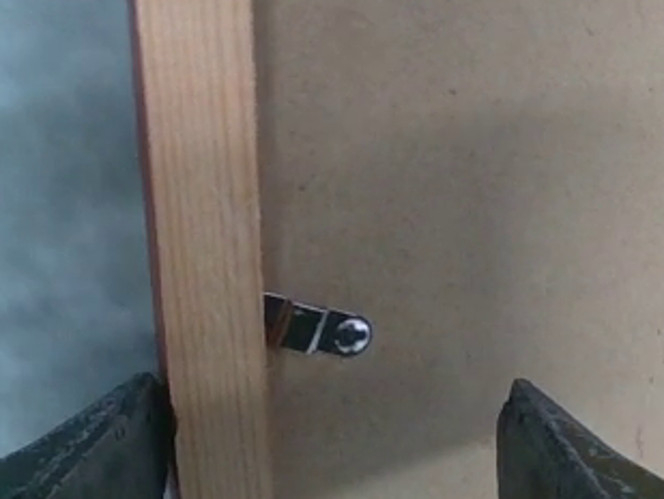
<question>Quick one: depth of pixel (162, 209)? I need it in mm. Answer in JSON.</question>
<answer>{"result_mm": 139}</answer>
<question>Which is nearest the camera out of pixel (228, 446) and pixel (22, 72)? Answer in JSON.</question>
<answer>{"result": "pixel (22, 72)"}</answer>
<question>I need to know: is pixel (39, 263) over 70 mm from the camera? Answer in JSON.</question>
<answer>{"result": true}</answer>
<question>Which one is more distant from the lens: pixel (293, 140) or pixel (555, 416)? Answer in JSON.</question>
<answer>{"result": "pixel (293, 140)"}</answer>
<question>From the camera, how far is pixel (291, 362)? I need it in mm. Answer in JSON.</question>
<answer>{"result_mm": 156}</answer>
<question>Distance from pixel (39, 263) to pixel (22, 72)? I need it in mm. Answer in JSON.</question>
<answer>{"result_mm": 28}</answer>
